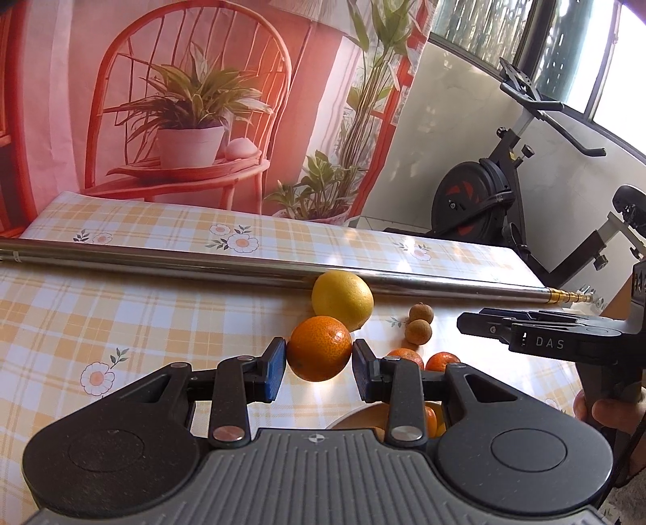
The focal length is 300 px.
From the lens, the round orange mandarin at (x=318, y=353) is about 13.6 cm away.
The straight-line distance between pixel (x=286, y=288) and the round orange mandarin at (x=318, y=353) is 18.8 cm.
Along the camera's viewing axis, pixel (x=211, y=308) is 27.3 cm out.
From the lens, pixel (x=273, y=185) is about 75.4 cm away.
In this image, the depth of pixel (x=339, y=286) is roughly 26.8 cm.
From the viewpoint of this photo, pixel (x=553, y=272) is 78.5 cm away.
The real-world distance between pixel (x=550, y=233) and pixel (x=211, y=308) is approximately 138.5 cm.
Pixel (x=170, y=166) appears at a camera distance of 50.5 cm.
